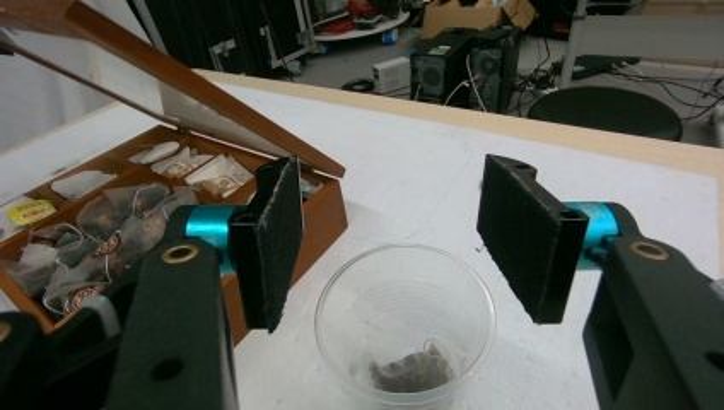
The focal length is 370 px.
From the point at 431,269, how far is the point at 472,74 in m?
1.67

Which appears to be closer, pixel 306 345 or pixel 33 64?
pixel 306 345

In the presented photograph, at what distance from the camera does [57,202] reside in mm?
326

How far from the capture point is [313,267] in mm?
293

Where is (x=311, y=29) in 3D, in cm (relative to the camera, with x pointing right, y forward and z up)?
(-36.2, 267.5, 126.1)

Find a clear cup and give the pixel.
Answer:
[405, 323]

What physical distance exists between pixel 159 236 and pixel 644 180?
40.4cm

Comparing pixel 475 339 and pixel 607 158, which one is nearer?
pixel 475 339

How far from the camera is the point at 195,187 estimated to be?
315mm

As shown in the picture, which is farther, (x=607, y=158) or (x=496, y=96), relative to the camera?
(x=496, y=96)

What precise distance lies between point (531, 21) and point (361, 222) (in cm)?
257.8

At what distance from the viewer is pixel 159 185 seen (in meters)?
0.32

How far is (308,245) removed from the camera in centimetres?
28.1

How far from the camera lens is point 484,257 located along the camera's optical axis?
27.9 centimetres

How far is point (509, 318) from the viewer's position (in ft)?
0.78

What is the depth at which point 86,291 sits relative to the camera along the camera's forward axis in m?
0.24

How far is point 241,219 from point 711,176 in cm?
40.1

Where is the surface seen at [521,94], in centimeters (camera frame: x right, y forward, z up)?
(80.5, 186.3, 55.2)
